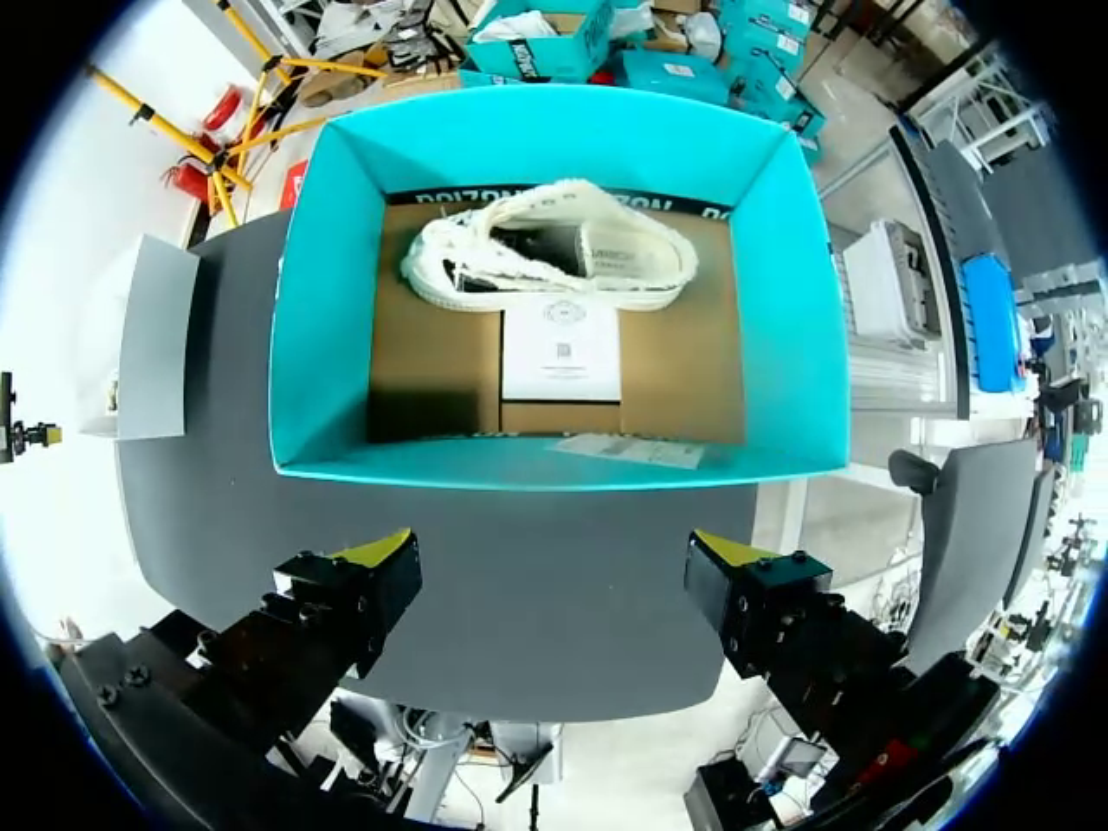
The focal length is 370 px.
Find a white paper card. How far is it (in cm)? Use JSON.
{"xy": [560, 341], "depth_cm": 34.4}
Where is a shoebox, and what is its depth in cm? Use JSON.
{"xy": [386, 397], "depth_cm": 33.9}
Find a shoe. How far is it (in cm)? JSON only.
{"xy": [563, 238], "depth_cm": 29.6}
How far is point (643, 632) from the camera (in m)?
0.35
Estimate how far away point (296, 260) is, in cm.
20.1
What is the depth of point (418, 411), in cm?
34.1
